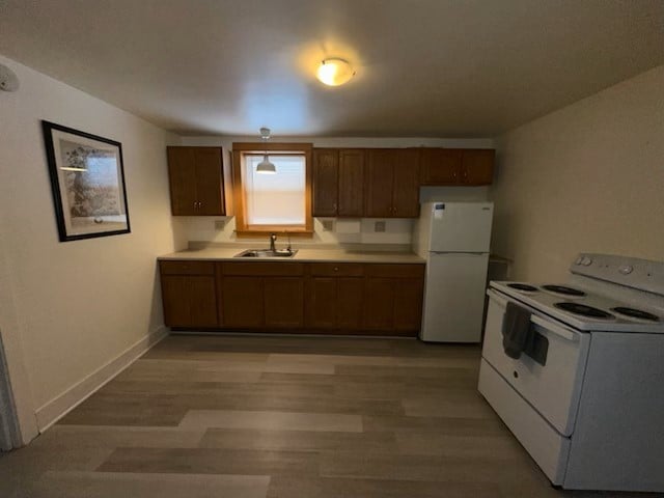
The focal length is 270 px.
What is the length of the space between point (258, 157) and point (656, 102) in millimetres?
3393

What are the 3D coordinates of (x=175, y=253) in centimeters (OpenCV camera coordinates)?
(-183, 5, 323)

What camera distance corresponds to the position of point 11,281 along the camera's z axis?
162 centimetres

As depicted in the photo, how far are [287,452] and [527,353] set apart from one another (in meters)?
1.55

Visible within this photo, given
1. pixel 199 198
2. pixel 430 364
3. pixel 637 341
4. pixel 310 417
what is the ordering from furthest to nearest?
pixel 199 198
pixel 430 364
pixel 310 417
pixel 637 341

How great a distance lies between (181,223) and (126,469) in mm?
2577

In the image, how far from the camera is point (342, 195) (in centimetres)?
322

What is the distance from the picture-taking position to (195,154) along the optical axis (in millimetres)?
3123

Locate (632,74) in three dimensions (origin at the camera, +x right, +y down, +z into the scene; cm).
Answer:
(185, -107, 169)

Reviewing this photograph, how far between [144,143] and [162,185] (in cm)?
46

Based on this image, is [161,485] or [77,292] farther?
[77,292]

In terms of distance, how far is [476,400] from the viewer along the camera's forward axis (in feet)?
7.00

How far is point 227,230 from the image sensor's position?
3.58 metres

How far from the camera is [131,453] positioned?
5.39 ft

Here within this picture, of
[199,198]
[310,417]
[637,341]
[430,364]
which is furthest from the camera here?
[199,198]

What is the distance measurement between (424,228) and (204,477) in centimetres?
273

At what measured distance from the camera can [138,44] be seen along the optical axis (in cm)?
143

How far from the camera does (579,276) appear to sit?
2.00 meters

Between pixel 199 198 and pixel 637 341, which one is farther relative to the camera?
pixel 199 198

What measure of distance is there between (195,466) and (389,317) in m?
2.11

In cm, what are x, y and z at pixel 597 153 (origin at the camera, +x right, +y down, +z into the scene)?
(192, -69, 199)

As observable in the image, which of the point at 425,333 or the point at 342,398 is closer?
the point at 342,398

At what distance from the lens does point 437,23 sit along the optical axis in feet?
4.08
